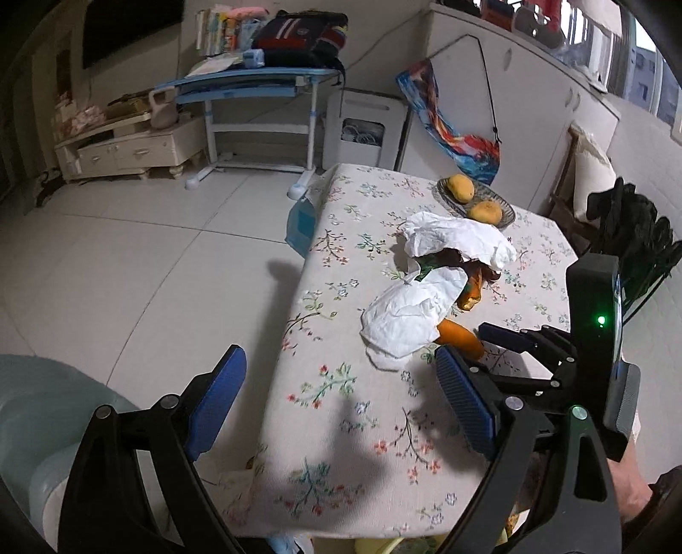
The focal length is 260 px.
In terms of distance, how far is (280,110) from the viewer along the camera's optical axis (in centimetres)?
117.0

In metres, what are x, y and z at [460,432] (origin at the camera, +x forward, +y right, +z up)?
(0.164, 0.095, -0.122)

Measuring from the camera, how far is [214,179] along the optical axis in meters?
1.224

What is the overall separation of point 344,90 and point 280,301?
925 millimetres

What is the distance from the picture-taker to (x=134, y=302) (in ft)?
2.218

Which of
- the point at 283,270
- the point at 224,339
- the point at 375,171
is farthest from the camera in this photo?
the point at 283,270

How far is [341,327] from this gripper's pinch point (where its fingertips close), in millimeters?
91

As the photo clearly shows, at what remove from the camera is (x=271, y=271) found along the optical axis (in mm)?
840

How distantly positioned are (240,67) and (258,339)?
98.1 cm

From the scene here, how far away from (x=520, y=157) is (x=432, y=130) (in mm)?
507

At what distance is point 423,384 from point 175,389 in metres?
0.622

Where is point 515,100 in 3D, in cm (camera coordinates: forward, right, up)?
(79.2, 80.5, 80.9)

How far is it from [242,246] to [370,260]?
0.736 metres

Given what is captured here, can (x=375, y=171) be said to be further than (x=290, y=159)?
No

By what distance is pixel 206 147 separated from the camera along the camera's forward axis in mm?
1277

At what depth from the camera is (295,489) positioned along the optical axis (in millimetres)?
127

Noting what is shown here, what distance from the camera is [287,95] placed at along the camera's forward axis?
0.795 m

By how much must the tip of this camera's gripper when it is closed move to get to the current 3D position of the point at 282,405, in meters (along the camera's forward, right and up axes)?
(0.037, -0.040, -0.057)

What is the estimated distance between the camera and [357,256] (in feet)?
0.932

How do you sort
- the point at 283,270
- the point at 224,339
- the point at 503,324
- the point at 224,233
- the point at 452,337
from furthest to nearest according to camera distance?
the point at 224,233
the point at 283,270
the point at 224,339
the point at 503,324
the point at 452,337

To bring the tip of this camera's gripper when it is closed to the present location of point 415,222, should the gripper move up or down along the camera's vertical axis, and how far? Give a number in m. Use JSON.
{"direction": "up", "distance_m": 0.097}

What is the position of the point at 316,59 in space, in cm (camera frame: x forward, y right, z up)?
(70.2, -8.3, 78.1)

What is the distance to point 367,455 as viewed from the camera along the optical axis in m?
0.150

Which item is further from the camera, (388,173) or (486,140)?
(486,140)

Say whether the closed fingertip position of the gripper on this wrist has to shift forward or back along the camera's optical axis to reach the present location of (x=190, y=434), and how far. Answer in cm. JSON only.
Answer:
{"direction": "back", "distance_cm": 7.3}

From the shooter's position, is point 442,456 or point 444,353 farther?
point 442,456

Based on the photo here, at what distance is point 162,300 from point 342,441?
79.0 cm
